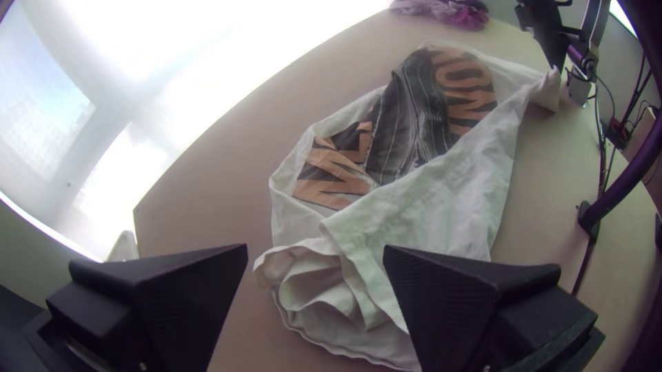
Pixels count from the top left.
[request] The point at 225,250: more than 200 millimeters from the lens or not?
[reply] no
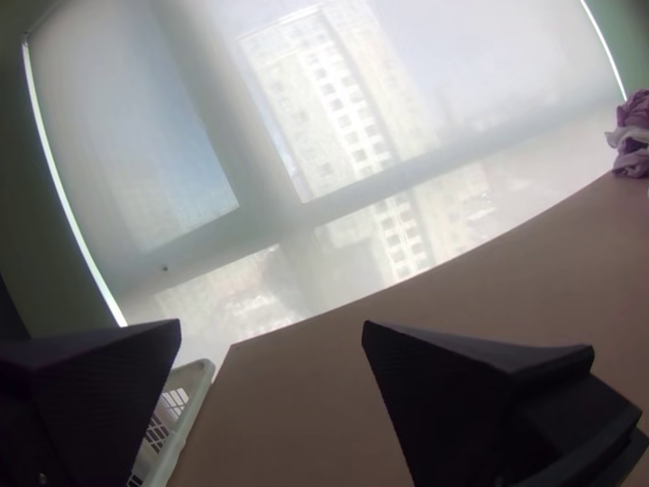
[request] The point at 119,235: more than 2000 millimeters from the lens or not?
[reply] no
